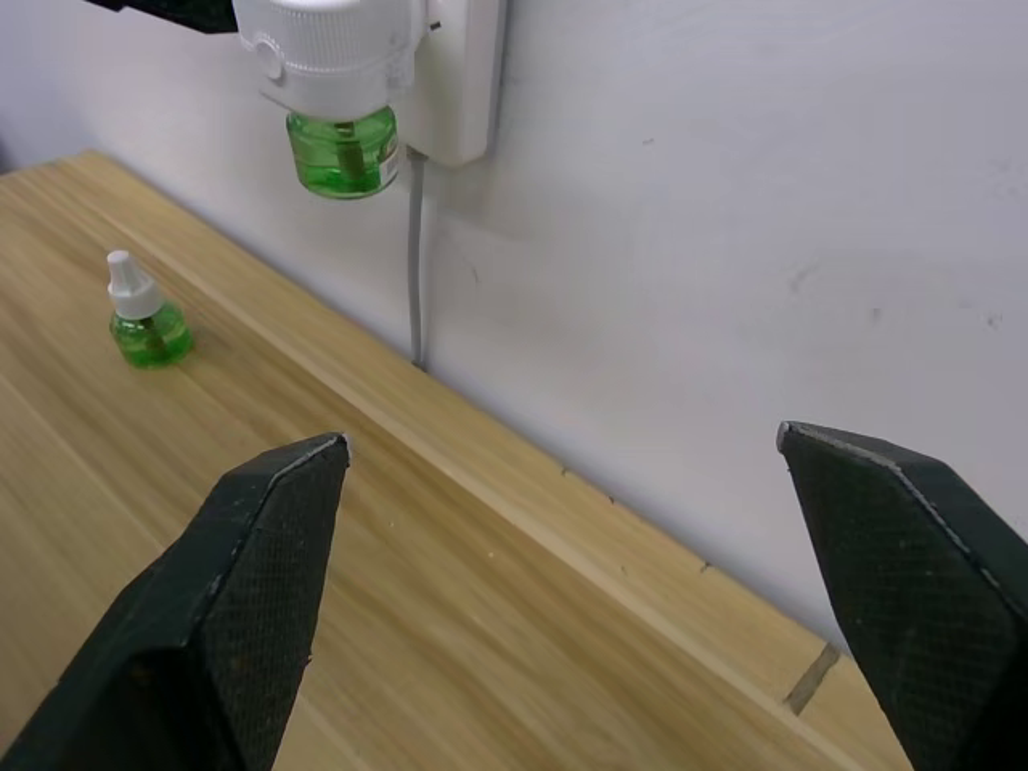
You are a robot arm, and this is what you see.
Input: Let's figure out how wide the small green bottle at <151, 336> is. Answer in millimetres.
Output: It's about 38 mm across.
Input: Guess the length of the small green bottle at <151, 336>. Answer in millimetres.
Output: 79 mm or so.
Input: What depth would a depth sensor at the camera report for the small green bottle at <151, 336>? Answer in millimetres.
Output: Maybe 423 mm.
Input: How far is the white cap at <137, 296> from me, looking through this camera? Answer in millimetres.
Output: Somewhere near 414 mm.
